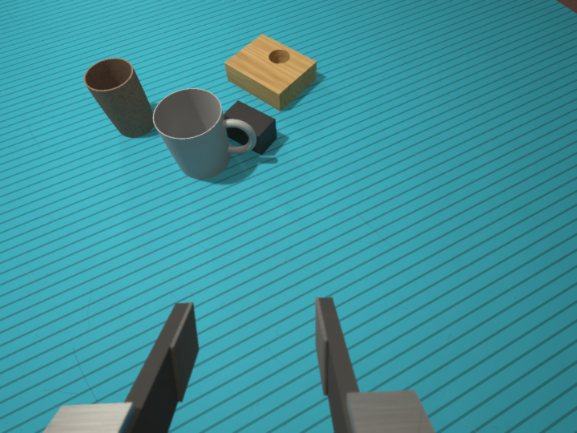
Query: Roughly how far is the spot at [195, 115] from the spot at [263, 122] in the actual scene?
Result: 93mm
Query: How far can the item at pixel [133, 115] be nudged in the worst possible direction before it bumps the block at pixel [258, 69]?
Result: 129mm
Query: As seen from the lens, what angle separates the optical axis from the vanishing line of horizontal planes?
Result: 61 degrees
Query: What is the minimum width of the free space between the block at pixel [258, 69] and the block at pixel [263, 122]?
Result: 46mm
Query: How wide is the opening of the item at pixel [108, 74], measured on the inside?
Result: 59mm
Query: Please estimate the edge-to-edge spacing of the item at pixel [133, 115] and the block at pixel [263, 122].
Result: 111mm
